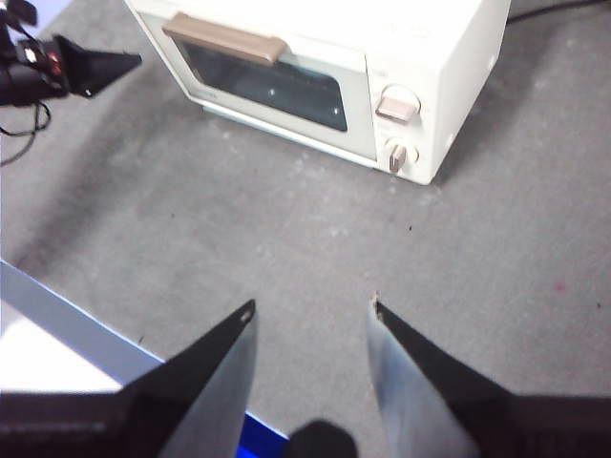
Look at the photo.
how much sideways and how much vertical for the gripper to target the cream TOSHIBA oven at (372, 83)
(Unit: centimeters) Roughly is fine. Digits only. Use signs: + is right and up.
+5, +5
How far must the jaws travel forward to reach the level of the cream TOSHIBA oven at (372, 83)? (Unit: centimeters) Roughly is fine. Digits only.
28
